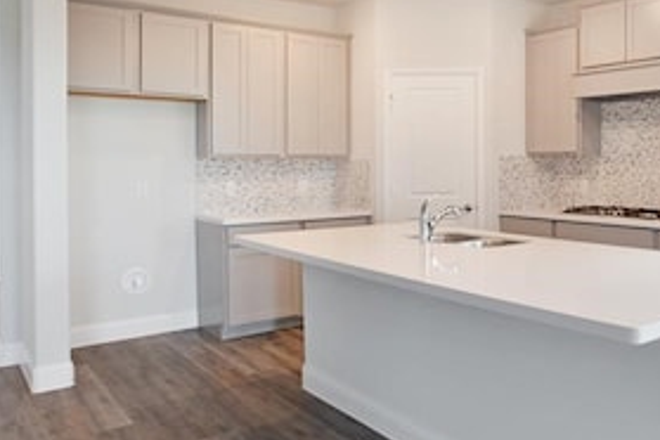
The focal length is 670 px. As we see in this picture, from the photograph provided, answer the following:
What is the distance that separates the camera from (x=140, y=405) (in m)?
3.84

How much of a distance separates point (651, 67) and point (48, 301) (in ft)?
12.7

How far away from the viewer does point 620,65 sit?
4.26 metres

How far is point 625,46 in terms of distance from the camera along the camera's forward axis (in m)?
4.22

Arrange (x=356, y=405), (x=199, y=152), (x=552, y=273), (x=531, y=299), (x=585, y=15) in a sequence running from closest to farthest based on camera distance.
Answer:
(x=531, y=299) → (x=552, y=273) → (x=356, y=405) → (x=585, y=15) → (x=199, y=152)

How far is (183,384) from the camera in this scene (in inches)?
163

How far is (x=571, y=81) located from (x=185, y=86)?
2790mm

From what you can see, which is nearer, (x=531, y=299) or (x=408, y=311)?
(x=531, y=299)

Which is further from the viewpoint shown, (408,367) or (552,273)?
(408,367)

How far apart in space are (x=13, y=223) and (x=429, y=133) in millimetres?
2776

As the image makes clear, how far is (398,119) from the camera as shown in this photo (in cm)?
520

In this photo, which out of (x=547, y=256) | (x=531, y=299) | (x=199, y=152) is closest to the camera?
(x=531, y=299)

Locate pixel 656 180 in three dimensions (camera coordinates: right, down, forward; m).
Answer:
(2.33, -0.27, 4.40)

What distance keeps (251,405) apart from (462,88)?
2.78m

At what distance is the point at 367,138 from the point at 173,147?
1430 mm

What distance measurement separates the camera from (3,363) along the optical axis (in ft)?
15.7

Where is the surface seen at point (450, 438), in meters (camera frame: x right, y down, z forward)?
(0.50, 0.88, 2.72)

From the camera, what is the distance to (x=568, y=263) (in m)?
2.39

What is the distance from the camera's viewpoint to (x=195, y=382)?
13.7 feet

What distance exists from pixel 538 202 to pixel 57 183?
10.9 feet

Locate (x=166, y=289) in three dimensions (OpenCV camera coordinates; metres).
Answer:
(-1.13, 0.50, 5.41)

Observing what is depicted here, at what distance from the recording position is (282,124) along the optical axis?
5361 mm
